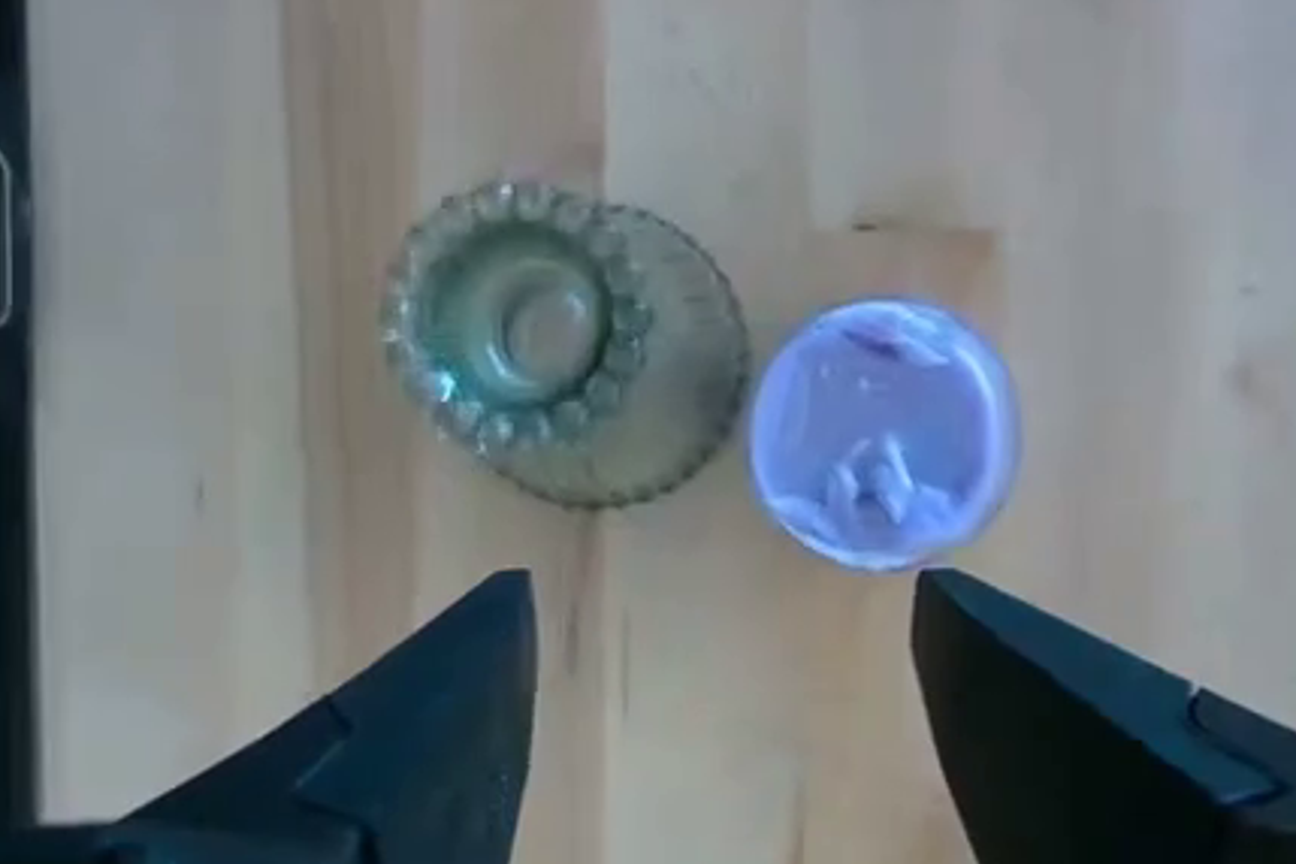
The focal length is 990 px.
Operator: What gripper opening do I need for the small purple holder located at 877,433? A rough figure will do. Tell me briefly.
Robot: It's about 2 inches across.
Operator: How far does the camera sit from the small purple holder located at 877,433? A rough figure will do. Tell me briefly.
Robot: It's roughly 7 inches from the lens.
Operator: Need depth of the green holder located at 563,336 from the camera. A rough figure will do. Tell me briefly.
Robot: Approximately 5 inches.
